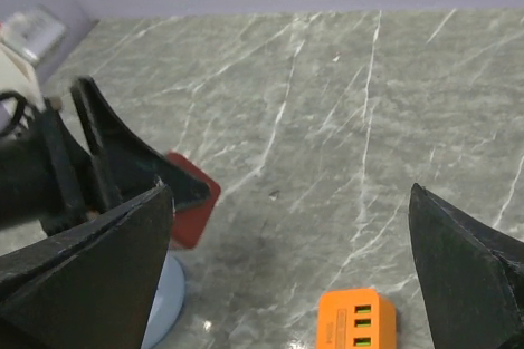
(1) From the camera's view, if a tape measure were pulled out from the orange power strip at pixel x=355, y=346 to reach the gripper, which way would it extend, right or left?
Solution: left
(2) If the arm was aimed at the round pale blue socket hub at pixel x=167, y=304 but stopped at the orange power strip at pixel x=355, y=346, on which side of its target did it miss, left or right?
Solution: right
